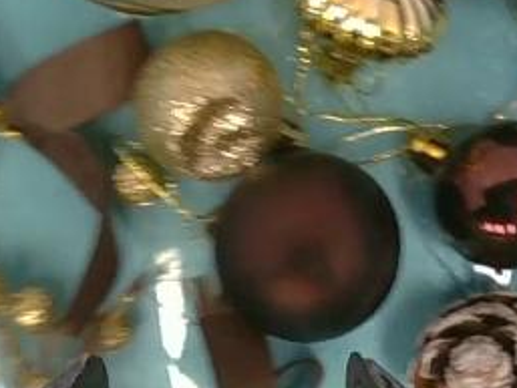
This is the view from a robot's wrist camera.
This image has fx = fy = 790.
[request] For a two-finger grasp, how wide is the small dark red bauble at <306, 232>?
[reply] About 4.4 cm
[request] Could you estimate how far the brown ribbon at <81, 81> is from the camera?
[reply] About 21.0 cm
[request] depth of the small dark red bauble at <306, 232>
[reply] About 18.3 cm
